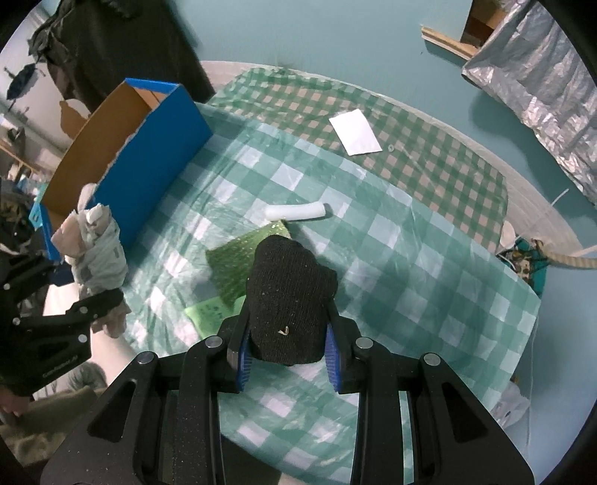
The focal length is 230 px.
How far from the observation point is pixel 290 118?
73.2 centimetres

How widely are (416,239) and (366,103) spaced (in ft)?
2.091

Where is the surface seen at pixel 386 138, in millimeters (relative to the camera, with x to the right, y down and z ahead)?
(316, -333, 643)

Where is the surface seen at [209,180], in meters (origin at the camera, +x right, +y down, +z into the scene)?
(-0.113, -0.086, 0.305)

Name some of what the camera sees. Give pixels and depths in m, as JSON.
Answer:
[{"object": "white foam roll", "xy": [296, 213], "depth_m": 0.261}, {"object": "green-checked plastic cloth", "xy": [429, 261], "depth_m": 0.237}, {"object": "black knitted roll", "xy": [290, 294], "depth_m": 0.095}, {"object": "white paper sheet", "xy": [355, 132], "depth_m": 0.658}]

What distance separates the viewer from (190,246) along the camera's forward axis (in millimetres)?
283

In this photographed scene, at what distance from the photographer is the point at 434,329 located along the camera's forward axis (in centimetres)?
21.6

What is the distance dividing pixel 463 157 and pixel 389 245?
644 mm

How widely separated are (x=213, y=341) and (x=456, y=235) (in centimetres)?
29.5

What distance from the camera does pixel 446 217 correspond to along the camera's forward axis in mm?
566

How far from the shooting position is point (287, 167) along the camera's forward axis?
0.962 ft

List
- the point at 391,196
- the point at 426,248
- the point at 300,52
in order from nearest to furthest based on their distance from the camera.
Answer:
the point at 426,248
the point at 391,196
the point at 300,52

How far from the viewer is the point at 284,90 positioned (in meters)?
0.766

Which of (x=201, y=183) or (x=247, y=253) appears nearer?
(x=247, y=253)

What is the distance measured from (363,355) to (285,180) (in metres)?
0.250

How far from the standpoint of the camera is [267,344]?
9.0cm

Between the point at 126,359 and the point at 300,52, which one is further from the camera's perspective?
the point at 300,52

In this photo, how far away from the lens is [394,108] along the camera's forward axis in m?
0.631
